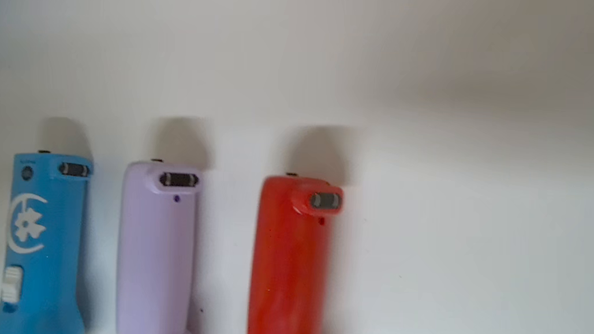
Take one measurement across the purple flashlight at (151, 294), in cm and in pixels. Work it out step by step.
Real span ≈ 3.7 cm
Opposite edges: (116, 290), (190, 299)
Apparent span = √((190 − 116)² + (299 − 290)²) = 75 px
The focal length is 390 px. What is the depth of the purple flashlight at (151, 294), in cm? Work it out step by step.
Depth = focal length × real span / apparent span = 390 × 3.7 / 75 = 19.2 cm
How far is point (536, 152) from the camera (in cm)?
17.7
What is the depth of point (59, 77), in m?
0.257
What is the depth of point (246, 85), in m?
0.218
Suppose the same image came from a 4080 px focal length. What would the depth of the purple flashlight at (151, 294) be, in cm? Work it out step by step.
Depth = focal length × real span / apparent span = 4080 × 3.7 / 75 = 201.3 cm
